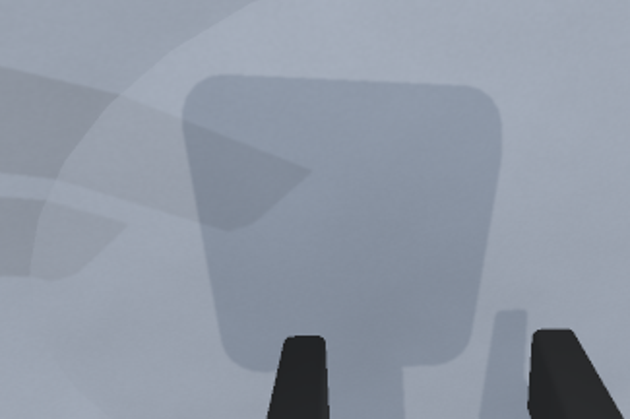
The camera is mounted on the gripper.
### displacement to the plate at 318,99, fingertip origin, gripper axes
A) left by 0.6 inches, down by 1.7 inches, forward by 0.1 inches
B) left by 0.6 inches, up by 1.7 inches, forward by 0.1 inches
B

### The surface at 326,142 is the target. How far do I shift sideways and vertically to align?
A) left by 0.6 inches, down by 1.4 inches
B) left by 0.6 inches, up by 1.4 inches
B

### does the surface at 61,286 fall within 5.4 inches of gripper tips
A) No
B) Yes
B

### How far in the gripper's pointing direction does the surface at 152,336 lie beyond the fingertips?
0.5 inches

